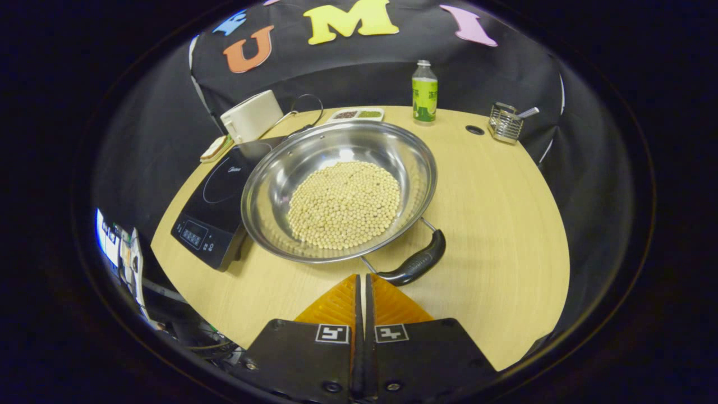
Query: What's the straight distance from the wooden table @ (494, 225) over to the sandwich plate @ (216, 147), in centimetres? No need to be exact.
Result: About 85 cm
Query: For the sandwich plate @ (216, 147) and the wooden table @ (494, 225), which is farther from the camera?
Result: The sandwich plate
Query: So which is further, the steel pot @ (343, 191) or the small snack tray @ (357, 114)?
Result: The small snack tray
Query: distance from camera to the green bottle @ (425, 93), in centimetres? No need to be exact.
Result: About 33 cm
